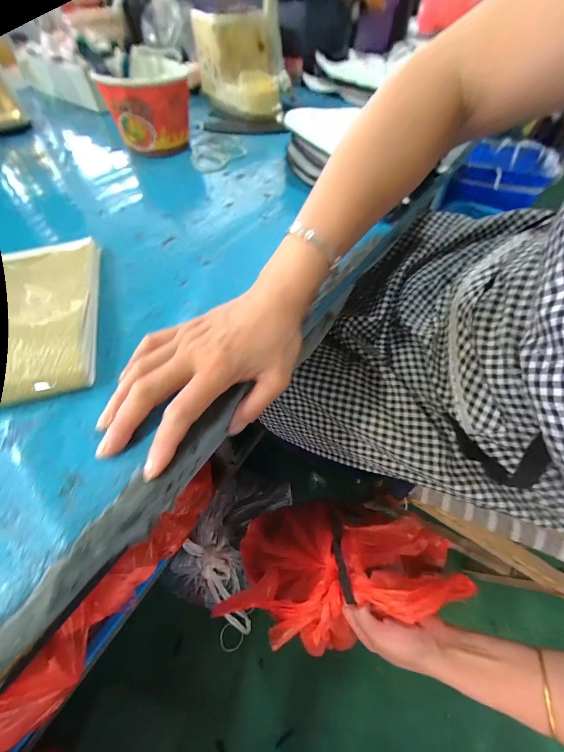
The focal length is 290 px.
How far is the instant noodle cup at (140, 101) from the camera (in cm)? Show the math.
Edge pixels: (141, 46), (141, 155)
Actual size ≈ 16.3 cm
Size in the image = 155 - 46 = 109 px
Depth = focal length × actual size / size in the image = 290 × 16.3 / 109 = 43.4 cm
